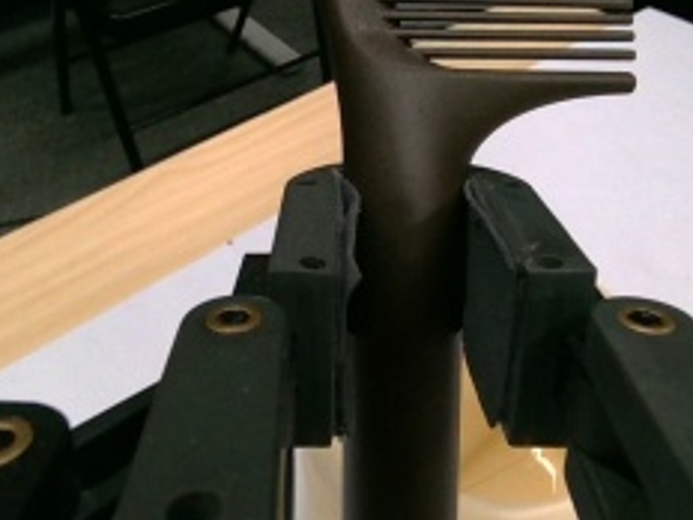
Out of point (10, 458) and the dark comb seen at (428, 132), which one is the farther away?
dark comb seen at (428, 132)

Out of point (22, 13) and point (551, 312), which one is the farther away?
point (22, 13)

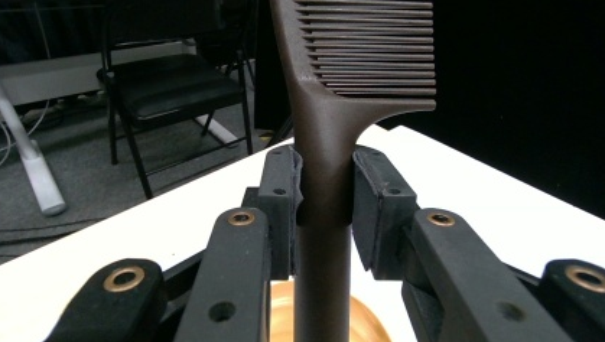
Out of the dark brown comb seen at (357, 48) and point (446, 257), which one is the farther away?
dark brown comb seen at (357, 48)

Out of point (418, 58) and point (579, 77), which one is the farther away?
point (579, 77)

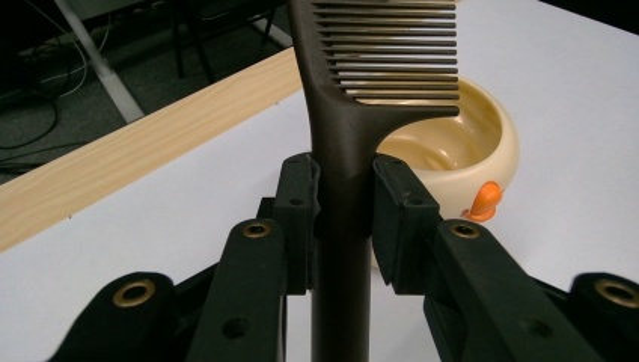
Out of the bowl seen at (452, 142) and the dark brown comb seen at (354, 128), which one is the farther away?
bowl

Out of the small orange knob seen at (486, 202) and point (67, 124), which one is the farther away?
point (67, 124)

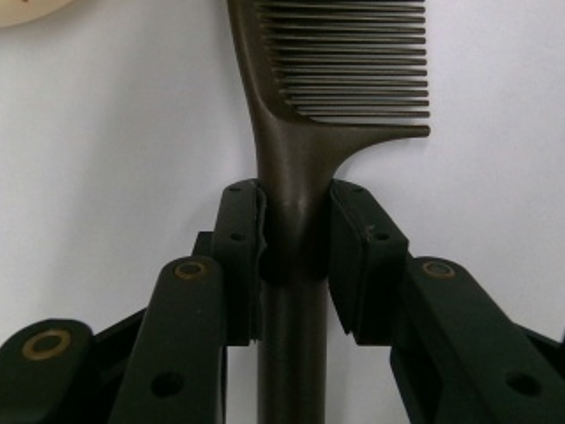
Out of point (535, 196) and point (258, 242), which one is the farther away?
point (535, 196)

